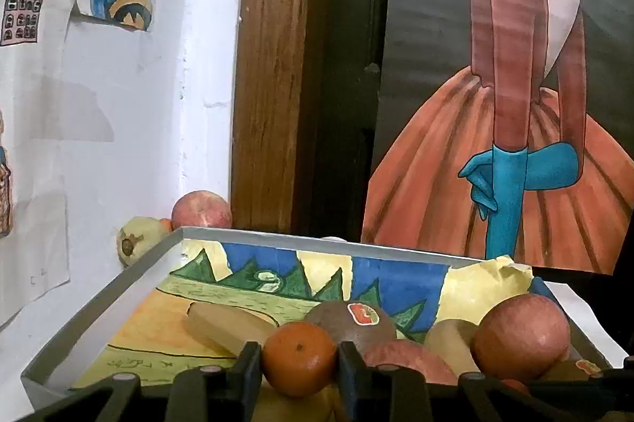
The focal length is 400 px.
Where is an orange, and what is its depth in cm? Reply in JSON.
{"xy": [299, 358], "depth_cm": 14.0}
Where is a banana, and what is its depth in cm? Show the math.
Pixel: (226, 326)
Endpoints: (216, 344), (239, 307)
Size in pixels = √((239 − 216)² + (344 − 307)²) = 44 px
Physical size ≈ 2.8 cm
Distance from the camera = focal length × physical size / size in pixels = 400 × 2.8 / 44 = 25.5 cm
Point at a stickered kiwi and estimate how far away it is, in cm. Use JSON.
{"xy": [349, 321], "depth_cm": 22.6}
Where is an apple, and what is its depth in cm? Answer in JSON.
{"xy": [202, 209], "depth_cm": 39.8}
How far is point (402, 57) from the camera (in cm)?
56.6
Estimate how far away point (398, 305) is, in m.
0.336
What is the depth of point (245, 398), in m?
0.106
